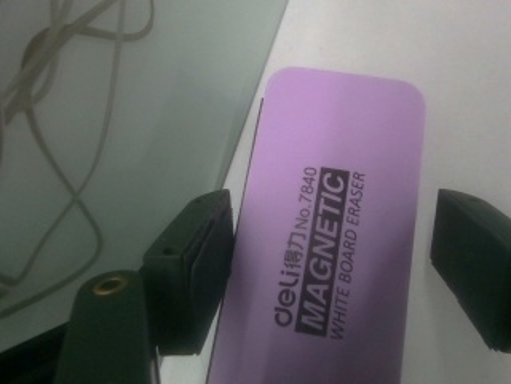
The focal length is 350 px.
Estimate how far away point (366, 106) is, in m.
0.106
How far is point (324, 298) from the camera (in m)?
0.094
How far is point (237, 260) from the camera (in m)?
0.096
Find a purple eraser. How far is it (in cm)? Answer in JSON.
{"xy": [313, 324], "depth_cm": 9.3}
